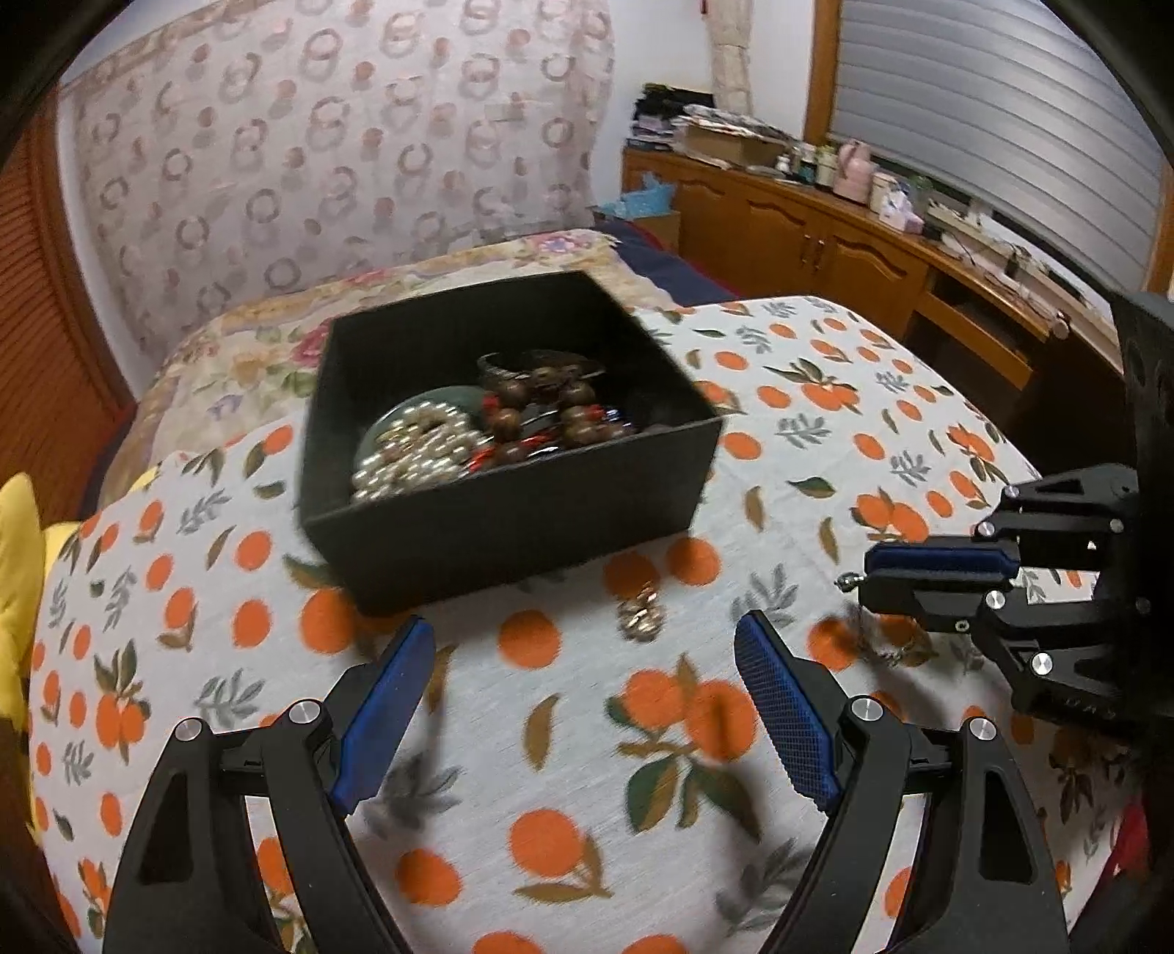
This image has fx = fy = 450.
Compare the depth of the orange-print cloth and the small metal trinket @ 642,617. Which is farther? small metal trinket
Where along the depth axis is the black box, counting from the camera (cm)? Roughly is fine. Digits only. 13
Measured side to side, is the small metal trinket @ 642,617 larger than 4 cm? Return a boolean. False
